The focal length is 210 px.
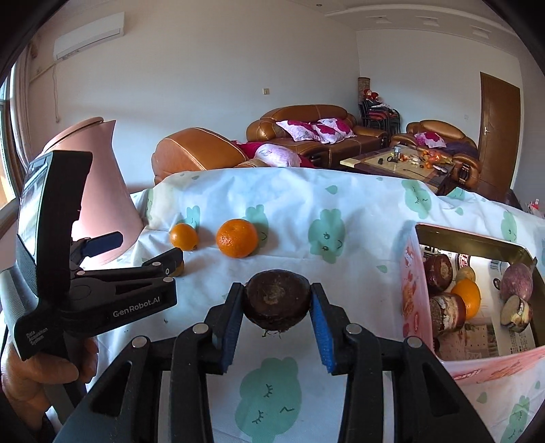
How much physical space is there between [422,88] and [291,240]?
14.602ft

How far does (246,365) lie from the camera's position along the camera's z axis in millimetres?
134

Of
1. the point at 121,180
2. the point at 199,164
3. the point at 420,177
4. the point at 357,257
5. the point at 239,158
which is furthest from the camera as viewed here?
the point at 420,177

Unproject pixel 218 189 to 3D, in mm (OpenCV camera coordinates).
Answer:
(-78, -62, 279)

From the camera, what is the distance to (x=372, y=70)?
2.96 meters

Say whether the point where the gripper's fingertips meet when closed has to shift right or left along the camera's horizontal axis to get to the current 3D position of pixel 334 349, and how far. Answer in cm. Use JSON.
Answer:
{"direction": "right", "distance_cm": 2.0}

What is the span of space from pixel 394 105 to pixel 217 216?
451.0 centimetres

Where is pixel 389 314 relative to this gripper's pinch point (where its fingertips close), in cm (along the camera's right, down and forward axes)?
(9.9, 3.3, 2.5)

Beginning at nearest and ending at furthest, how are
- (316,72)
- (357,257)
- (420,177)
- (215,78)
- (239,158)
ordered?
(357,257)
(239,158)
(420,177)
(215,78)
(316,72)

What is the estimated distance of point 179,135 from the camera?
111.6 cm

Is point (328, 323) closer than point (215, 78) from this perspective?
Yes

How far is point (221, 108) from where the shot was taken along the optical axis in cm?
208.8

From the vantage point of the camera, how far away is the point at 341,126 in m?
2.60

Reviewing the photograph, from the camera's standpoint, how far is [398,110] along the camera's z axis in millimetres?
3071

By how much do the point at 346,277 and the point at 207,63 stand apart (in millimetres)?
2632

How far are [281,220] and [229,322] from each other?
0.18 m

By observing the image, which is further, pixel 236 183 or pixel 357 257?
pixel 236 183

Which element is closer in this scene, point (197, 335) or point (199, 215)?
point (197, 335)

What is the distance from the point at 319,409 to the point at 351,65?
4788 mm

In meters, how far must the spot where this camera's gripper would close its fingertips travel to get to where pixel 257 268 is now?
0.09

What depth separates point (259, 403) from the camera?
0.353ft

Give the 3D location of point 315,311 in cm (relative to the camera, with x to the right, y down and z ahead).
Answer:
(2.0, 3.8, 9.8)

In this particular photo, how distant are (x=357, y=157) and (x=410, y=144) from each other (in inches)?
73.85

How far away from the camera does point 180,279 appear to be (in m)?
0.22

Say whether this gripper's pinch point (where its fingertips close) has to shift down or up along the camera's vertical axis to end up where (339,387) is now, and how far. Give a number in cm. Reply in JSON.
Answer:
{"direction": "down", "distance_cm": 7.0}

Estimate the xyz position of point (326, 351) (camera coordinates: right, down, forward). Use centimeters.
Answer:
(2.0, 4.6, 7.1)

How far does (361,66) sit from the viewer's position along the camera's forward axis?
3.08m
